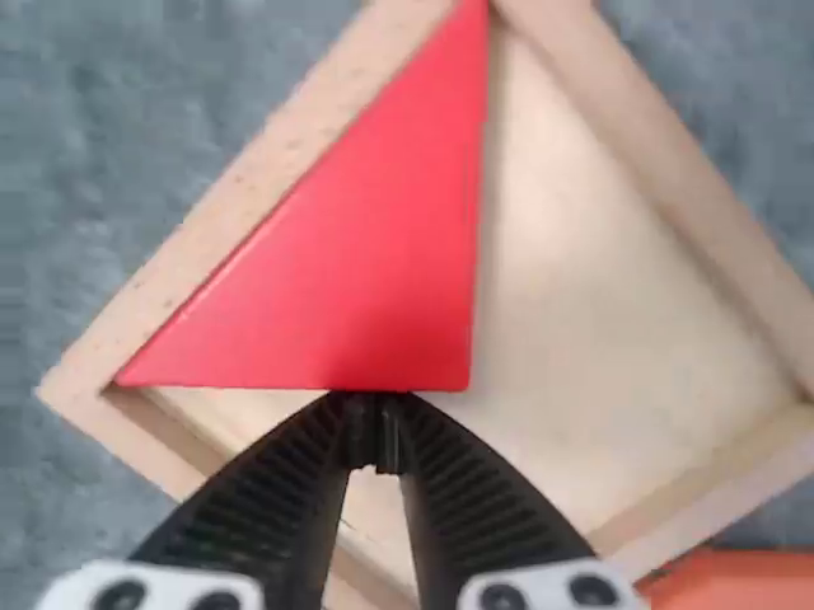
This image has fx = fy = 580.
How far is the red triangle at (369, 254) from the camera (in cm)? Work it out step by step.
Actual span ≈ 4.9 cm
Endpoints: (295, 186), (469, 346)
Span in the image = √((469 − 295)² + (346 − 186)²) = 236 px
Depth = focal length × actual span ÷ span in the image = 580 × 4.9 ÷ 236 = 12.0 cm
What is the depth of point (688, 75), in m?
0.105
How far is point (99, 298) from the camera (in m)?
0.132
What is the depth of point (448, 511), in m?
0.090
